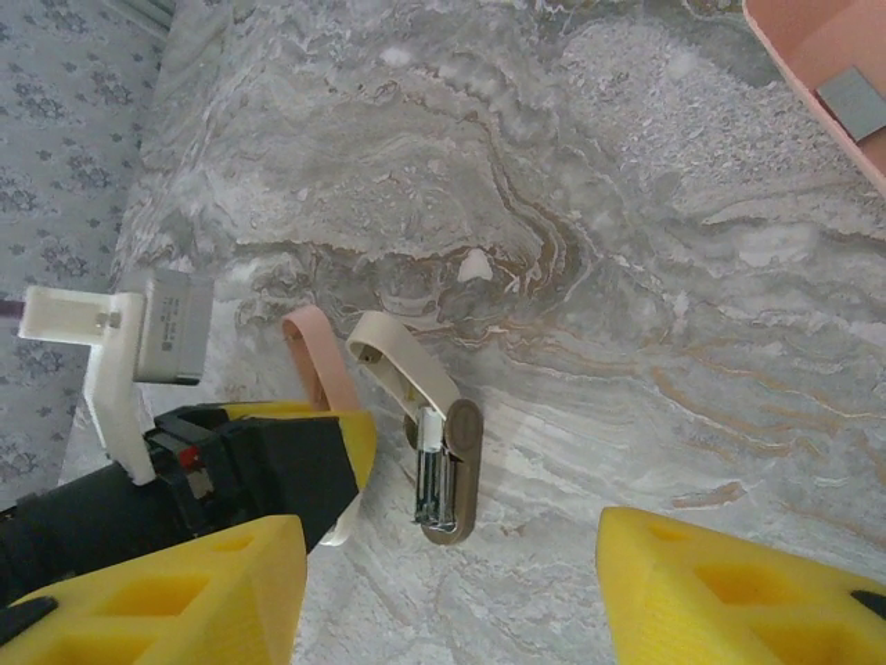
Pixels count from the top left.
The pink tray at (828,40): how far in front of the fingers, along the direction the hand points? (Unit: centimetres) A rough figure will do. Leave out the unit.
15
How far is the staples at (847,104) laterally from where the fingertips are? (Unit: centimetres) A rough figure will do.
right 14
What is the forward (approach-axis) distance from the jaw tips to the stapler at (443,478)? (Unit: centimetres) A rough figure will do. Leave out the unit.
12
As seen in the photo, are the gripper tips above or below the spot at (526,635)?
above
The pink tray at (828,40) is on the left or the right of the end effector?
right
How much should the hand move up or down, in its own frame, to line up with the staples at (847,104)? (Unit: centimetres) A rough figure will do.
up 6
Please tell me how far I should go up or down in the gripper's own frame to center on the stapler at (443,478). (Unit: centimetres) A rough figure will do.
down 9
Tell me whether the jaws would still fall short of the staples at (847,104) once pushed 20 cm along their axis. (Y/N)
N
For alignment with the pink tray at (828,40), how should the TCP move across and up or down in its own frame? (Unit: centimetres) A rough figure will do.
right 14, up 8
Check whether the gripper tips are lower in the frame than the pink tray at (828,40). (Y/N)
Y
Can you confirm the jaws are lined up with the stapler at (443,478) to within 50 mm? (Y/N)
N
